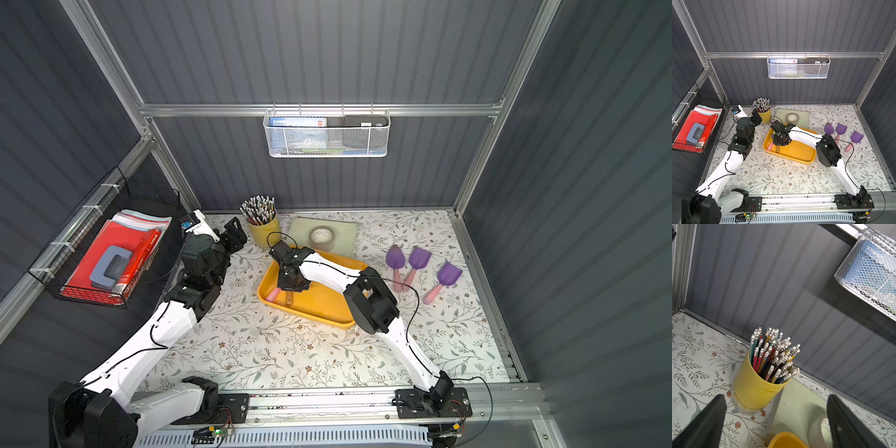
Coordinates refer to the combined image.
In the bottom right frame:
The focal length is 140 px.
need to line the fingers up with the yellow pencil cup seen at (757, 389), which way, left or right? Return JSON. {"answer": "left"}
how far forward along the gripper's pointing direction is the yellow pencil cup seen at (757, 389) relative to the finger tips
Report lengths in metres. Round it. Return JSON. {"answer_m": 0.14}
